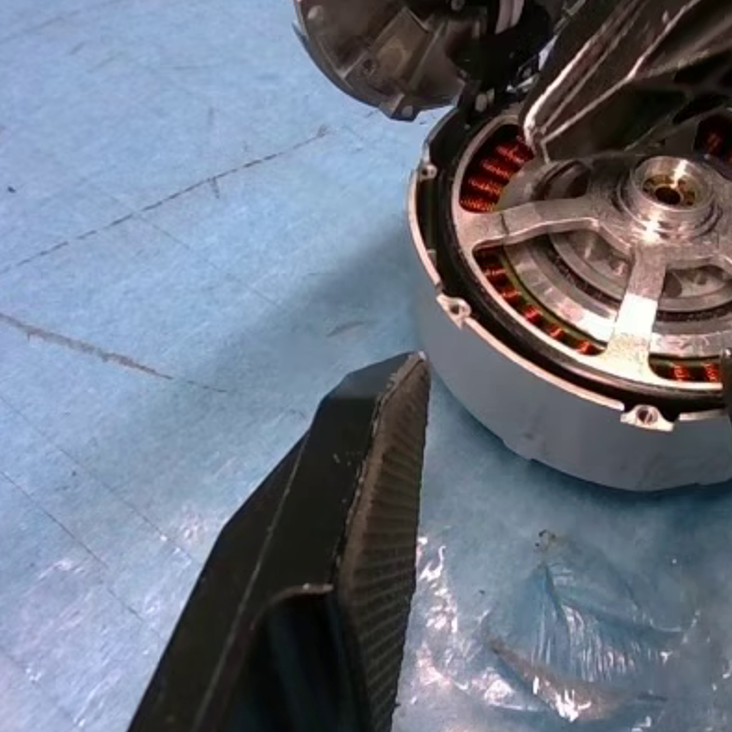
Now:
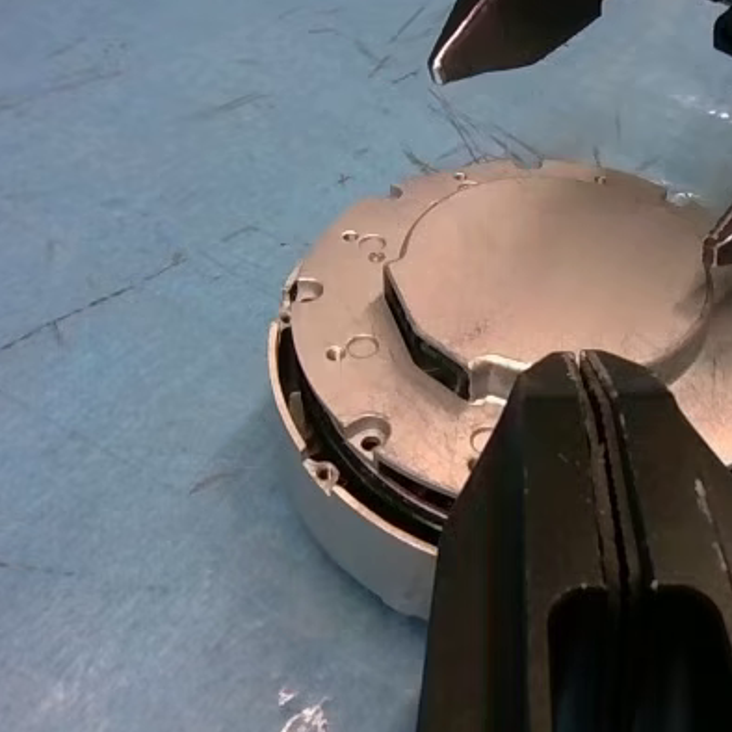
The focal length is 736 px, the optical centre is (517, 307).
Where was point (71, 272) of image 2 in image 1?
[229, 136]
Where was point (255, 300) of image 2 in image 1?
[393, 172]
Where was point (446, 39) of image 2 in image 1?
moved
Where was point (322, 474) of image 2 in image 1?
[454, 309]
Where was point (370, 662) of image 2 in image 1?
[488, 501]
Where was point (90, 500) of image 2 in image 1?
[241, 332]
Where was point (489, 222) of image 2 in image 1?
hidden
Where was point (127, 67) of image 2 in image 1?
out of view
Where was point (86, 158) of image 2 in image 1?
[244, 37]
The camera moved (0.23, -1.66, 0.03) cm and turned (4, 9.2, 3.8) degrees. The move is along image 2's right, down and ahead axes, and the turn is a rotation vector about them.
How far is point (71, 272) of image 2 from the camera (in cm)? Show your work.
In image 1: (229, 136)
Lens distortion: small
Corrected for the turn = (229, 136) rotated by (-4, -9.2, -3.8) degrees = (77, 202)
Disparity in y = 202 - 272 = -70 px
Pixels from centre = 202 - 307 = -105 px
Depth = (focal length * move down - pixels from centre * move ahead) / disparity = (736 * (-1.66) - (-105) * 0.03) / (-70) = (-1221.76 - (-3.15)) / (-70) = -1218.61 / (-70) = 17.4 cm
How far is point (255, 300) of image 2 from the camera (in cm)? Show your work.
In image 1: (393, 172)
Lens distortion: small
Corrected for the turn = (393, 172) rotated by (-4, -9.2, -3.8) degrees = (262, 233)
Disparity in y = 233 - 300 = -67 px
Pixels from centre = 233 - 307 = -74 px
Depth = (focal length * move down - pixels from centre * move ahead) / disparity = (736 * (-1.66) - (-74) * 0.03) / (-67) = (-1221.76 - (-2.22)) / (-67) = -1219.54 / (-67) = 18.2 cm
